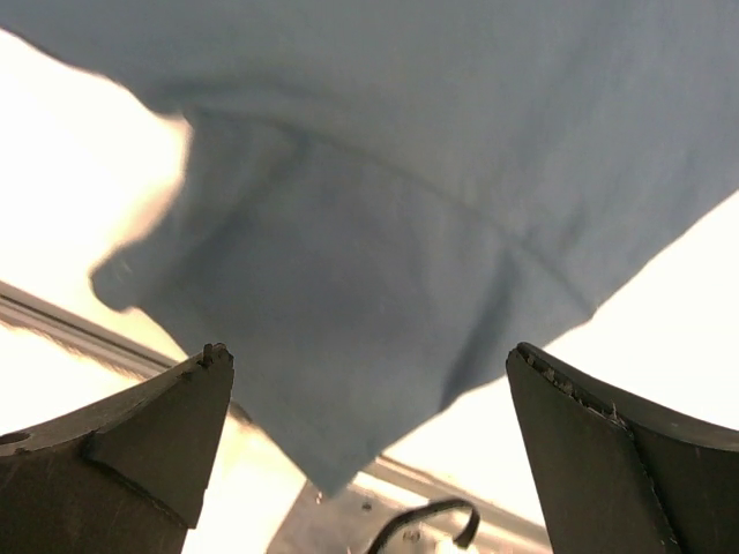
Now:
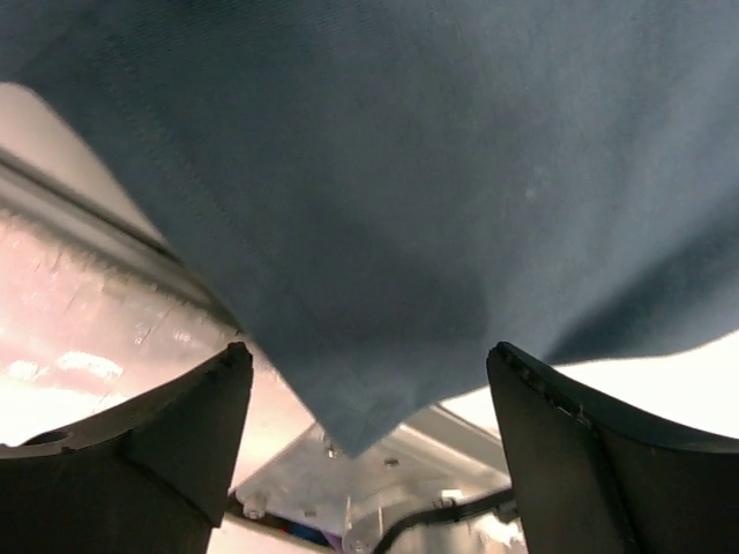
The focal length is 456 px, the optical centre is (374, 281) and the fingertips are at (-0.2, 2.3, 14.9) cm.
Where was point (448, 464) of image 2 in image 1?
[403, 503]
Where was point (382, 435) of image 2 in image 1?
[350, 480]
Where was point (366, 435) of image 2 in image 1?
[339, 484]
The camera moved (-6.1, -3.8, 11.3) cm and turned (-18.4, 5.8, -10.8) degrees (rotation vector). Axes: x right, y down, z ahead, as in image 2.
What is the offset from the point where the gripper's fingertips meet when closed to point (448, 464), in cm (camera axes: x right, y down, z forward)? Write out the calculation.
In image 1: (403, 503)
Lens distortion: small
Corrected for the turn = (403, 503) rotated by (18.4, -5.8, 10.8) degrees = (331, 340)
Shift in y = 340 - 464 = -124 px
Pixels from centre = 340 - 281 = 59 px
Depth = (focal length · move down - pixels from centre · move ahead) / shift = (456 · (-3.8) - 59 · 11.3) / (-124) = (-1732.8 - 666.7) / (-124) = -2399.5 / (-124) = 19.4 cm
Right of the camera = (x - centre x) · depth / focal length = (448 - 374) · 19.4 / 456 = 3.1 cm
Down from the camera = (y - centre y) · depth / focal length = (464 - 281) · 19.4 / 456 = 7.8 cm
Offset = (right, down, depth) - fingertips = (3.1, 7.8, 19.4) - (-0.2, 2.3, 14.9) = (3.3, 5.5, 4.5) cm
Between the fingers? no
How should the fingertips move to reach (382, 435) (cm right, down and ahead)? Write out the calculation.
In image 1: (350, 480)
Lens distortion: small
Corrected for the turn = (350, 480) rotated by (18.4, -5.8, 10.8) degrees = (286, 313)
Shift in y = 313 - 435 = -122 px
Pixels from centre = 313 - 281 = 32 px
Depth = (focal length · move down - pixels from centre · move ahead) / shift = (456 · (-3.8) - 32 · 11.3) / (-122) = (-1732.8 - 361.6) / (-122) = -2094.4 / (-122) = 17.2 cm
Right of the camera = (x - centre x) · depth / focal length = (382 - 374) · 17.2 / 456 = 0.3 cm
Down from the camera = (y - centre y) · depth / focal length = (435 - 281) · 17.2 / 456 = 5.8 cm
Offset = (right, down, depth) - fingertips = (0.3, 5.8, 17.2) - (-0.2, 2.3, 14.9) = (0.5, 3.5, 2.3) cm
Between the fingers? no
